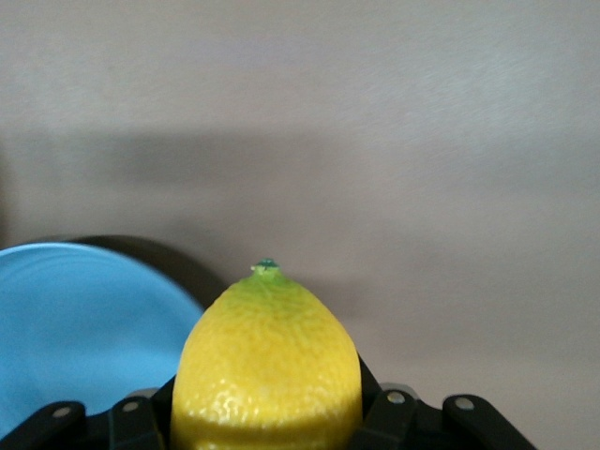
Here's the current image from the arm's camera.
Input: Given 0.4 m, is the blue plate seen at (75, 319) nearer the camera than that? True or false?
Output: True.
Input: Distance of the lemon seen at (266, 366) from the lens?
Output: 0.096 m.
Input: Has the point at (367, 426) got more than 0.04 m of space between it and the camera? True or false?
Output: True.
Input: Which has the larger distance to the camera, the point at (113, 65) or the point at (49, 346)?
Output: The point at (49, 346).
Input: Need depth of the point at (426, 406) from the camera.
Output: 0.111 m.
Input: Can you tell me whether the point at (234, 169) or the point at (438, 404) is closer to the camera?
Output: The point at (234, 169).
